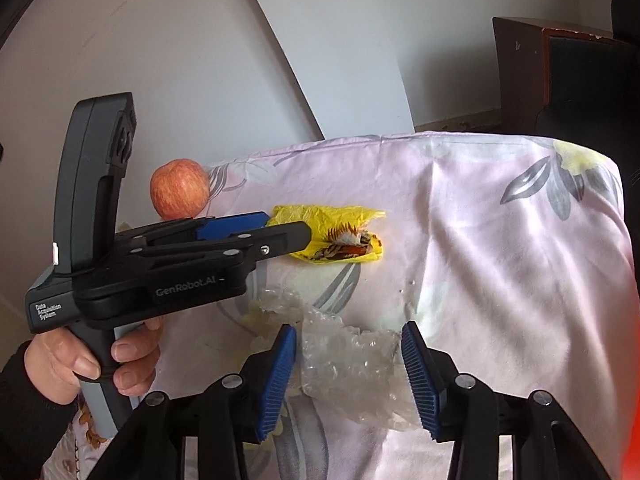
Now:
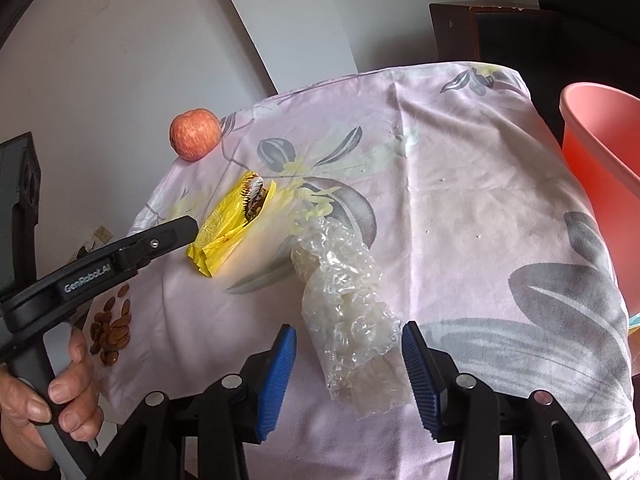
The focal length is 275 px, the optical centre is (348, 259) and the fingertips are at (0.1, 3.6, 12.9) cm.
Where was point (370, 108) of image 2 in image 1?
[386, 218]
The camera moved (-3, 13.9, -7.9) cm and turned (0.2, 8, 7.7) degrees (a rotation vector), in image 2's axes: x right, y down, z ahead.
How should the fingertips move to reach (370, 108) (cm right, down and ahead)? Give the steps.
In image 1: (386, 218)
Lens distortion: too large to triangulate
Depth by eye ≈ 27.5 cm
Right of the camera ≈ 2.5 cm
Down from the camera ≈ -16.9 cm
Offset = (right, down, depth) - fingertips = (2.5, -16.9, 27.5) - (0.1, 3.6, 12.9) = (2.4, -20.5, 14.6) cm
Would closing now pinch that exact spot? no
